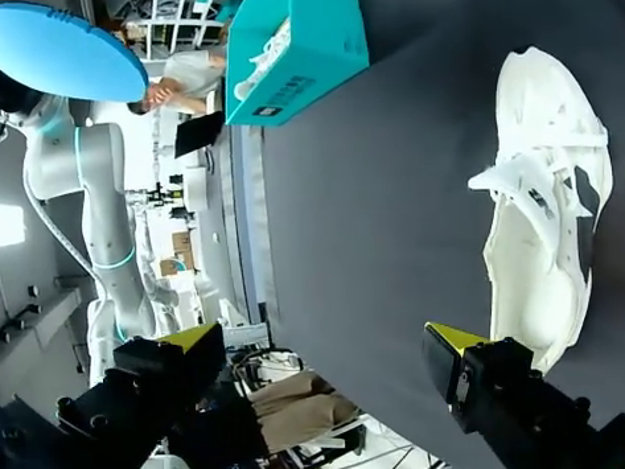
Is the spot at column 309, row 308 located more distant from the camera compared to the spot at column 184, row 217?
no

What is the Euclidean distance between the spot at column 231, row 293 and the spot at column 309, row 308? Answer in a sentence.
The Euclidean distance from the spot at column 231, row 293 to the spot at column 309, row 308 measures 3.2 feet.

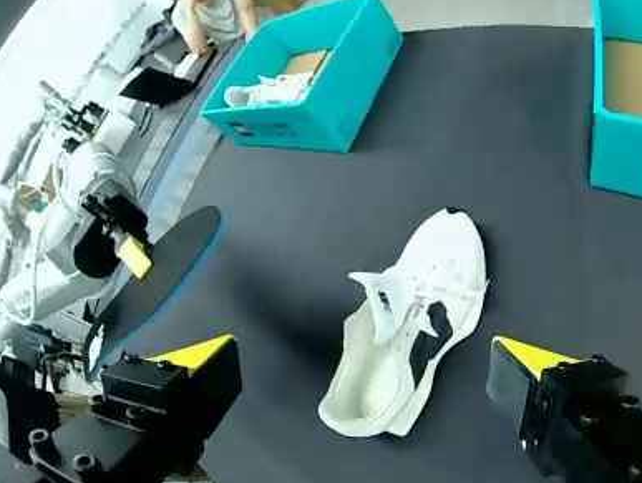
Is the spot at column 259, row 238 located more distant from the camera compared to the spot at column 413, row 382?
yes

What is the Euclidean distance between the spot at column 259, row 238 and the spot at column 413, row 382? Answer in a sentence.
The Euclidean distance from the spot at column 259, row 238 to the spot at column 413, row 382 measures 1.4 feet.

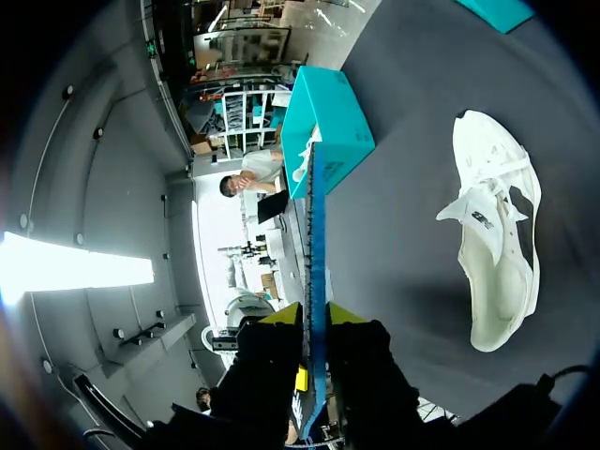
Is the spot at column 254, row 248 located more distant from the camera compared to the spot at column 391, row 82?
yes

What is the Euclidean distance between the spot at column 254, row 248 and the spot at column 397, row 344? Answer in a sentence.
The Euclidean distance from the spot at column 254, row 248 to the spot at column 397, row 344 measures 4.9 feet.

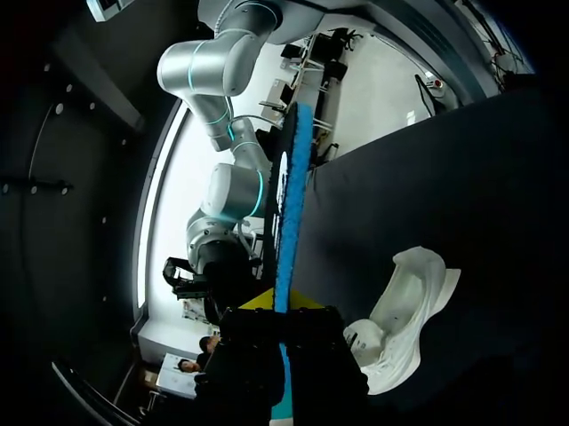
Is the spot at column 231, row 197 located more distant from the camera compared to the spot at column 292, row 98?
no

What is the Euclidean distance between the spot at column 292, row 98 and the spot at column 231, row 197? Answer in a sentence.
The Euclidean distance from the spot at column 292, row 98 to the spot at column 231, row 197 measures 9.9 feet.

